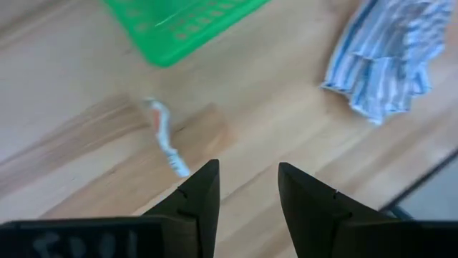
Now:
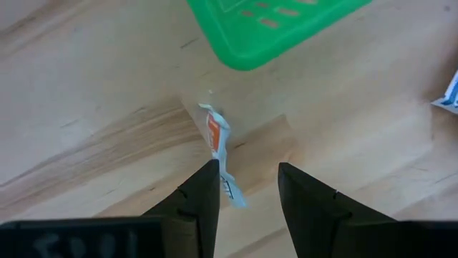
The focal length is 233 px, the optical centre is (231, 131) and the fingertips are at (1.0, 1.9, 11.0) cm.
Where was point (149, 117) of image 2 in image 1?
[104, 110]
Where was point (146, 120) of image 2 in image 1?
[101, 114]
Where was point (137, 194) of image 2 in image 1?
[99, 178]
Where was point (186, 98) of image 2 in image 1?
[132, 93]
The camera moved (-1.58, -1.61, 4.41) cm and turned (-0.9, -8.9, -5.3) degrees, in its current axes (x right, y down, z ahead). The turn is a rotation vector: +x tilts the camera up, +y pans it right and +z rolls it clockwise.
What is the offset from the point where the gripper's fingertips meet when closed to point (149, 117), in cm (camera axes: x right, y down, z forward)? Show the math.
Match in image 1: (104, 110)
Lens distortion: small
With the camera's turn undone = (104, 110) rotated by (0.9, 8.9, 5.3) degrees = (150, 99)
Disparity in y = 99 - 117 = -18 px
Pixels from centre = 99 - 131 = -32 px
Depth = (focal length * move down - pixels from centre * move ahead) / disparity = (233 * (-1.61) - (-32) * 4.41) / (-18) = (-375.13 - (-141.12)) / (-18) = -234.01 / (-18) = 13.0 cm
Right of the camera = (x - centre x) * depth / focal length = (149 - 231) * 13.0 / 233 = -4.6 cm
Down from the camera = (y - centre y) * depth / focal length = (117 - 131) * 13.0 / 233 = -0.8 cm
Offset = (right, down, depth) - fingertips = (-4.6, -0.8, 13.0) - (1.0, 1.9, 11.0) = (-5.6, -2.7, 2.0) cm
Between the fingers? no
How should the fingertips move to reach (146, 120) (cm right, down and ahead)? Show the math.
Match in image 1: (101, 114)
Lens distortion: small
With the camera's turn undone = (101, 114) rotated by (0.9, 8.9, 5.3) degrees = (147, 102)
Disparity in y = 102 - 120 = -18 px
Pixels from centre = 102 - 131 = -29 px
Depth = (focal length * move down - pixels from centre * move ahead) / disparity = (233 * (-1.61) - (-29) * 4.41) / (-18) = (-375.13 - (-127.89)) / (-18) = -247.24 / (-18) = 13.7 cm
Right of the camera = (x - centre x) * depth / focal length = (146 - 231) * 13.7 / 233 = -5.0 cm
Down from the camera = (y - centre y) * depth / focal length = (120 - 131) * 13.7 / 233 = -0.6 cm
Offset = (right, down, depth) - fingertips = (-5.0, -0.6, 13.7) - (1.0, 1.9, 11.0) = (-6.0, -2.5, 2.7) cm
Between the fingers? no
